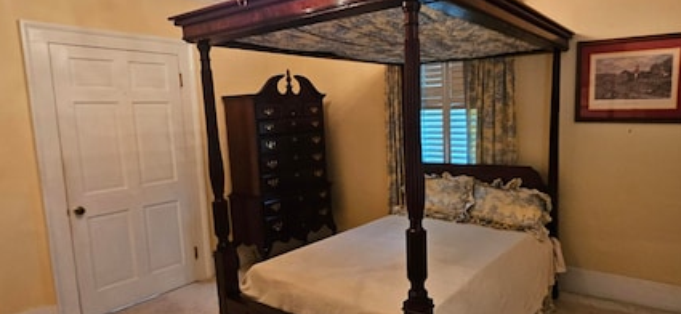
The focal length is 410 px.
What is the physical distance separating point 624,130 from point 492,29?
1.47 meters

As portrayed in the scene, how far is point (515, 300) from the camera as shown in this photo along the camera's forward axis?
220cm

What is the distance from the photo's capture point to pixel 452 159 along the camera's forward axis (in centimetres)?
352

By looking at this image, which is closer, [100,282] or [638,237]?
[638,237]

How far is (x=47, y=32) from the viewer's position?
3.23 metres

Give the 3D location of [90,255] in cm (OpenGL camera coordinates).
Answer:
(-185, -75, -347)

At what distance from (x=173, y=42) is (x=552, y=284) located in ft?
12.0

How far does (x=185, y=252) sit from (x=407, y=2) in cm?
331

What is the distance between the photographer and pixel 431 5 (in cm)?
161

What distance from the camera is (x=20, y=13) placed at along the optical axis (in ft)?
10.3

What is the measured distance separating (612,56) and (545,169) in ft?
3.18

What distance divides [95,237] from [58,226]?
0.25 meters

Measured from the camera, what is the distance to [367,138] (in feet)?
13.8

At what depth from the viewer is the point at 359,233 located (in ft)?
9.86

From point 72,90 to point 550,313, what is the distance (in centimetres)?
386

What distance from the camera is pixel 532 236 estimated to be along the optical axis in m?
2.64

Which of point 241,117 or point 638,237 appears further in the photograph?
point 241,117

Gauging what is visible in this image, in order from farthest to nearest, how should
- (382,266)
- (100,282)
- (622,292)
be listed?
(100,282) → (622,292) → (382,266)

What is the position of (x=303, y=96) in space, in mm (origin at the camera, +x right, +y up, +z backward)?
(-322, 589, -4086)

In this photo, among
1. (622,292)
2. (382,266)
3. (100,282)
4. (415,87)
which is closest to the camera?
(415,87)

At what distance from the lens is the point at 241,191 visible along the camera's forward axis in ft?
13.2

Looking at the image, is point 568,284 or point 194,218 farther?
point 194,218

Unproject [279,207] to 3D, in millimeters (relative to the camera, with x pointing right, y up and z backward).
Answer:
(-523, -464, -3898)
